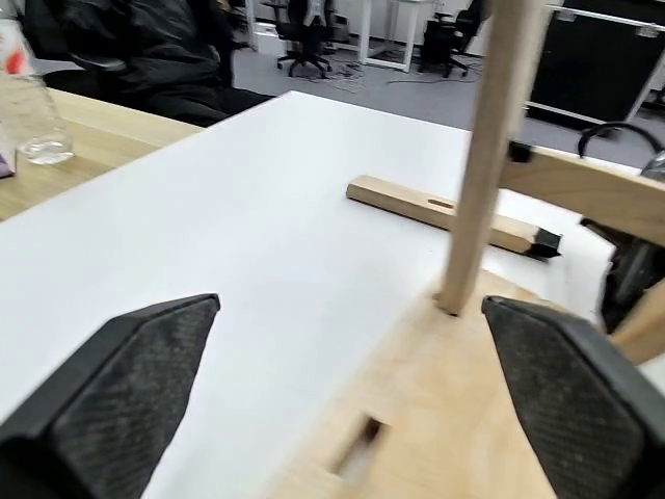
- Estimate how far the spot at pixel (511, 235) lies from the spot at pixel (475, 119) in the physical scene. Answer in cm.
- 17.8 cm
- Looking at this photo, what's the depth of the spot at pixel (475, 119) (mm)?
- 170 mm
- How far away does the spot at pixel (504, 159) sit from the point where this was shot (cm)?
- 18.4 cm
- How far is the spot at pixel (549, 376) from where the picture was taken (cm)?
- 6.7 cm
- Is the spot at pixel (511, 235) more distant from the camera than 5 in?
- Yes
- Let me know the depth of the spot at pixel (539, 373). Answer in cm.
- 7.0 cm
